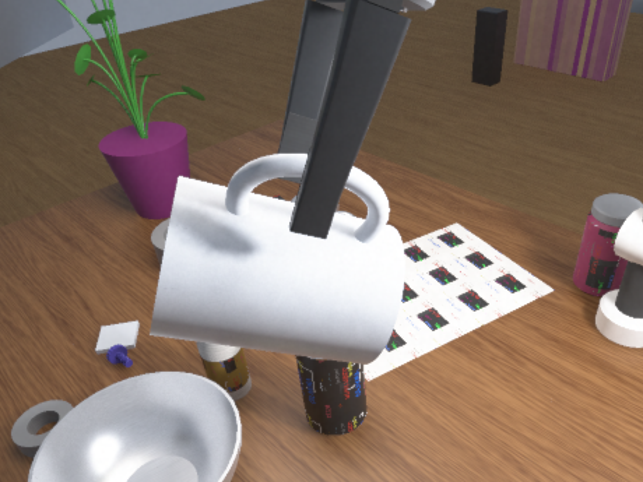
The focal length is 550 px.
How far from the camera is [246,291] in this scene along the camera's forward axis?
0.246m

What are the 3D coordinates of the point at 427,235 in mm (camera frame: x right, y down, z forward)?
(166, -8, 858)

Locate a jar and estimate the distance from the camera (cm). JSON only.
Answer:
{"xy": [598, 245], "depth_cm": 65.9}

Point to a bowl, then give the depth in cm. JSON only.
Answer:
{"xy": [136, 463], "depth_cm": 55.2}

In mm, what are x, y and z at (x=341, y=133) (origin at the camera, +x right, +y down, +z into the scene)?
(8, -40, 212)

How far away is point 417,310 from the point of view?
71.1 centimetres

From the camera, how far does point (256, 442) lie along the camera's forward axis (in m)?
0.564

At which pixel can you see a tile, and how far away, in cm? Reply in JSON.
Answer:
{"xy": [118, 336], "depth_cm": 71.8}

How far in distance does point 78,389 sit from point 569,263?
0.665 metres

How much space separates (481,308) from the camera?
27.69 inches

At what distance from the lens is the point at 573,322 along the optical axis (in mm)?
665

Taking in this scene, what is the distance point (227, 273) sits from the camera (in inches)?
9.58

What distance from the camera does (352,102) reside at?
0.206 m

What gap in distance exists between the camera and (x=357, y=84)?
20.3 centimetres
